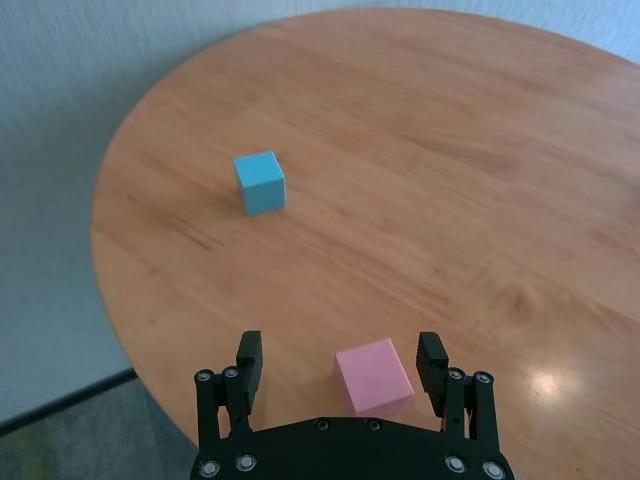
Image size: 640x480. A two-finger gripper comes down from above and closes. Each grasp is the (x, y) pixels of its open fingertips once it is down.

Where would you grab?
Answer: [[225, 199], [293, 184]]

